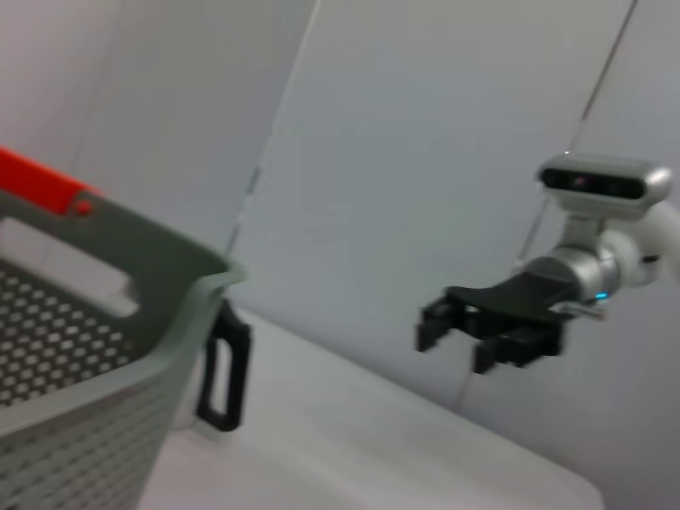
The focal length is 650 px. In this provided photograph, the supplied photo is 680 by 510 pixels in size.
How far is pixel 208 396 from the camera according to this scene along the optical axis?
0.55 metres

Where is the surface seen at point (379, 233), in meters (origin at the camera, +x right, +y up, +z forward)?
(0.067, 0.037, 0.929)

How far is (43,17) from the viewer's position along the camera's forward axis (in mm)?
488

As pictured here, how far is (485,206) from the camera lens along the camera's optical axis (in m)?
0.89

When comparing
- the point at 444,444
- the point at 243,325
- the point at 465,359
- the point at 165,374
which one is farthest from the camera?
the point at 465,359

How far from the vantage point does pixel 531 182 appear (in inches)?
34.55

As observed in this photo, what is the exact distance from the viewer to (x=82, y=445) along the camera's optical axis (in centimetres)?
25.6

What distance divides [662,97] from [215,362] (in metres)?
0.67

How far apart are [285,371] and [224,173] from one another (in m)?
0.28

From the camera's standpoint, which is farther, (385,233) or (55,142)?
(385,233)

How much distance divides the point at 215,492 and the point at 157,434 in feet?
0.57

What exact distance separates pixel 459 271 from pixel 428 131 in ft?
0.66

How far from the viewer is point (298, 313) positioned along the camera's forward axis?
3.175 feet

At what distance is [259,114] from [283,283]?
0.819 feet

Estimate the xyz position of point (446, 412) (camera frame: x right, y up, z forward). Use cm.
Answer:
(15.3, -20.7, 87.4)

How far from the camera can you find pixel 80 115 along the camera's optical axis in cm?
56.4

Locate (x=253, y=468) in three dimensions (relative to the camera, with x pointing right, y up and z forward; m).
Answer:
(-0.066, -0.174, 0.542)

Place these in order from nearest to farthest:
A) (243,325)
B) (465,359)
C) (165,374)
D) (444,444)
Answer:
(165,374) → (243,325) → (444,444) → (465,359)

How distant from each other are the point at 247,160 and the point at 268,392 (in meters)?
0.36

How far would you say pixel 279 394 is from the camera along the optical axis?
0.71 metres

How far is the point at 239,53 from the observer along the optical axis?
2.551ft

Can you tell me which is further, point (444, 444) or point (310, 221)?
point (310, 221)

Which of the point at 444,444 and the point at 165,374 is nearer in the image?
the point at 165,374
